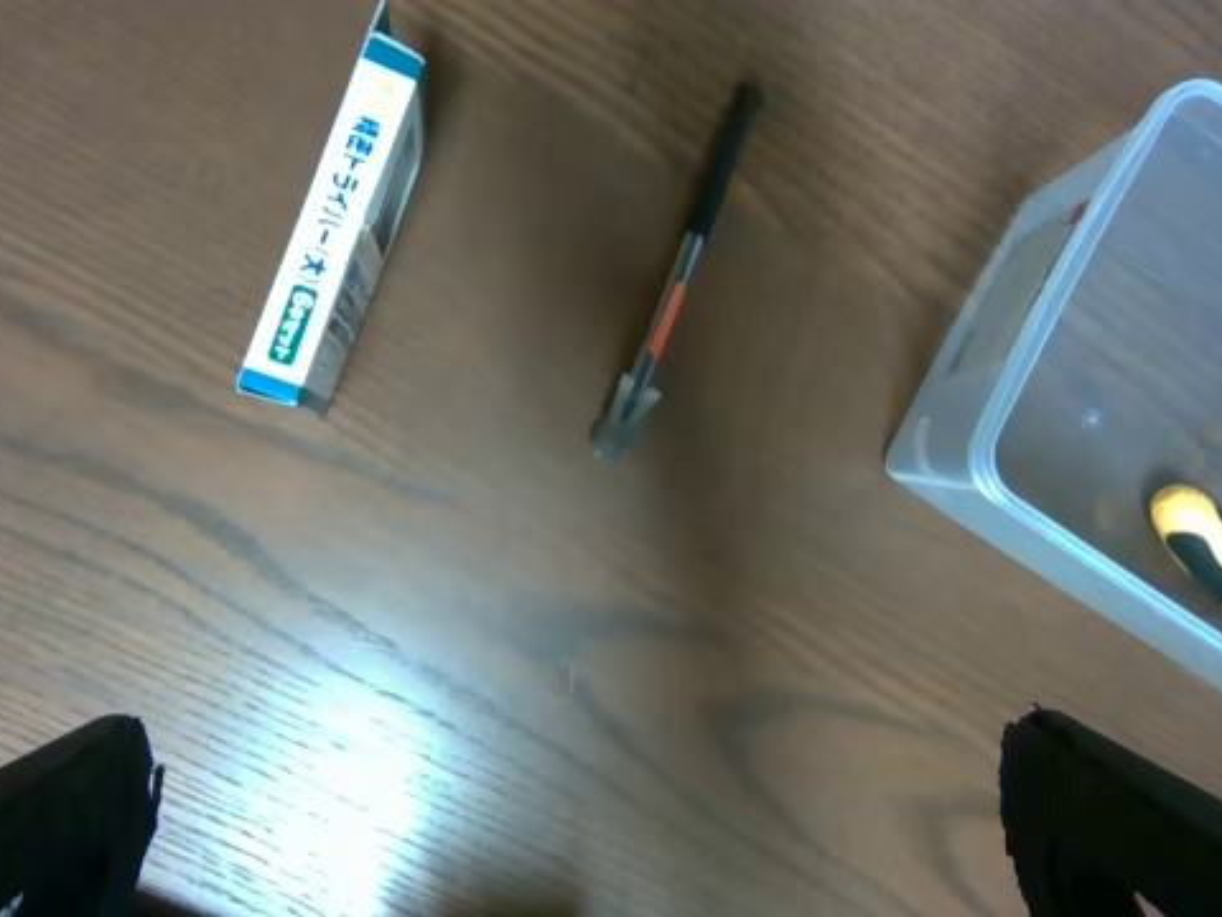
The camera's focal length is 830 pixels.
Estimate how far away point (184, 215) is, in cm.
35.0
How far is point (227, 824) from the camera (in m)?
0.346
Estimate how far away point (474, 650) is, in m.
0.362
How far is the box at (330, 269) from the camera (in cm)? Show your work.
Actual span ≈ 13.4 cm
Edges: (280, 403), (411, 53)
Span in the image = √((411 - 280)² + (403 - 53)²) = 374 px
Depth = focal length · actual span / span in the image = 830 · 13.4 / 374 = 29.7 cm
